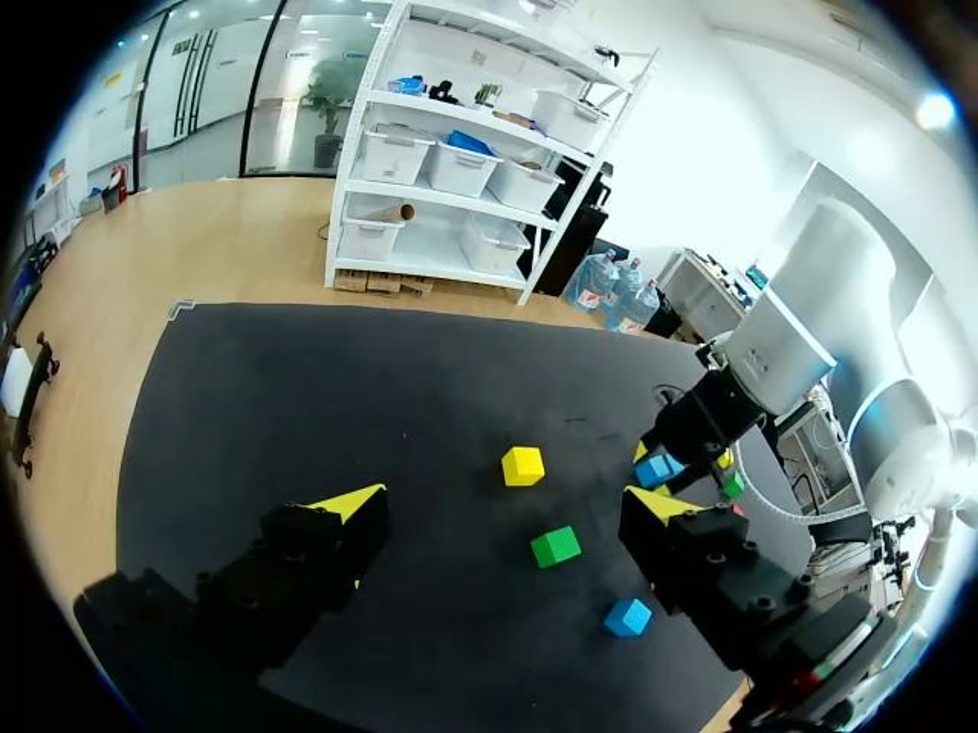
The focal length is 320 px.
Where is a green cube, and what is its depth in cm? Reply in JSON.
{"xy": [558, 545], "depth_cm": 25.4}
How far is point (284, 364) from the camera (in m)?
0.289
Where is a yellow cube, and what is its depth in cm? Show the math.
Pixel: (524, 461)
Edges: (503, 469), (543, 462)
Apparent size = √((543 - 503)² + (469 - 462)²) = 41 px
Actual size ≈ 4.0 cm
Distance = focal length · actual size / apparent size = 320 · 4.0 / 41 = 31.2 cm
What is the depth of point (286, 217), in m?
1.655
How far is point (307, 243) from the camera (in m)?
1.572
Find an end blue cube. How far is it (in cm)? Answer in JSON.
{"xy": [630, 617], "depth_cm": 22.2}
